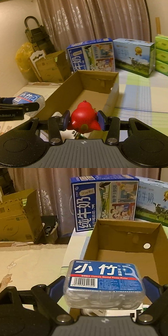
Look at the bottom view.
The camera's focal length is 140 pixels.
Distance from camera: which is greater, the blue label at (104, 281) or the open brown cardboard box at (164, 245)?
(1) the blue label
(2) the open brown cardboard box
(2)
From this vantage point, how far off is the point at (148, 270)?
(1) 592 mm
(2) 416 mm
(2)
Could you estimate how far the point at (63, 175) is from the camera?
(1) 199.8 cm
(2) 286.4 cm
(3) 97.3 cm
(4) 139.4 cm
(4)
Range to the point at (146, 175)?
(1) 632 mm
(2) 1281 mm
(2)
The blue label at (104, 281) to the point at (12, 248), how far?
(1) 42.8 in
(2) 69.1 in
(1)
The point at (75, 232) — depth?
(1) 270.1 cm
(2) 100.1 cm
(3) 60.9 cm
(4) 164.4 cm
(3)
